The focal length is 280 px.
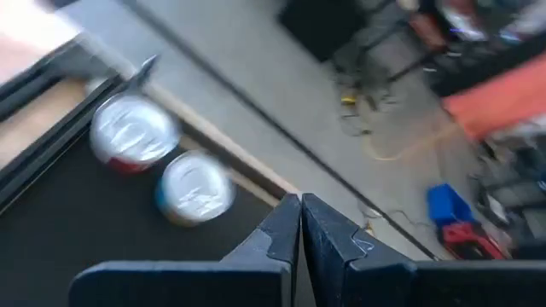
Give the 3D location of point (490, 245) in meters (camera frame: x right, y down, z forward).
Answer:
(1.984, 0.824, 2.522)

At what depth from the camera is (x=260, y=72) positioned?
196.8cm

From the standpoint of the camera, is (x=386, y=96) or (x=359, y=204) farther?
(x=386, y=96)

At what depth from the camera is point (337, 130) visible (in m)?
2.31

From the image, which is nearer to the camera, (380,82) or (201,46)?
(201,46)

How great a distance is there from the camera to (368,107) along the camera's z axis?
284.7 cm

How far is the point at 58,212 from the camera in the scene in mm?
261

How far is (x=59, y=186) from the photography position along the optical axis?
10.62 inches

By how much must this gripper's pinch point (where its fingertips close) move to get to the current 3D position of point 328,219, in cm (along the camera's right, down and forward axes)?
(0.5, -0.1, -3.0)

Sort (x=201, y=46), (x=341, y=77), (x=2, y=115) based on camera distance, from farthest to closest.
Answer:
(x=341, y=77) > (x=201, y=46) > (x=2, y=115)

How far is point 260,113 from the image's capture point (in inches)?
70.41

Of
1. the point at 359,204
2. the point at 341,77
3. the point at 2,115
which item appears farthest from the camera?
the point at 341,77

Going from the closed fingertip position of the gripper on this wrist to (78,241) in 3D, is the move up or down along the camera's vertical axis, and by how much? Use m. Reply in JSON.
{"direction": "down", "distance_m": 0.063}

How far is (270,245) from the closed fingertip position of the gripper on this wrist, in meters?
0.05

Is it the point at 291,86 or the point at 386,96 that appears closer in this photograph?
the point at 291,86

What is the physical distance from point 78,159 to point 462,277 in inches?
13.58

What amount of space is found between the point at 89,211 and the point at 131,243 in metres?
0.05

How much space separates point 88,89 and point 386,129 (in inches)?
115.66

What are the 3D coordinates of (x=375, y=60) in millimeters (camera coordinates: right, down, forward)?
(1226, -1161, 3357)

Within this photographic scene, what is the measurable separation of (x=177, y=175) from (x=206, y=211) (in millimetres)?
55

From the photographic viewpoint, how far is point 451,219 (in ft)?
8.68

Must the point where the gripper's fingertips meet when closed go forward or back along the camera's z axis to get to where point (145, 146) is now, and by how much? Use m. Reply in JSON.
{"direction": "forward", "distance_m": 0.195}

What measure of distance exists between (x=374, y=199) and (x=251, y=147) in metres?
1.18

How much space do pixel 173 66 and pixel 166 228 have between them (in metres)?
1.38

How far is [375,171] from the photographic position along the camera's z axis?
242.3 centimetres

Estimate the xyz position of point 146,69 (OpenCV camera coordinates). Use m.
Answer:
(-0.165, -0.110, 0.350)

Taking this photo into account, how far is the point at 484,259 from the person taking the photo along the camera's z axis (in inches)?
101.23
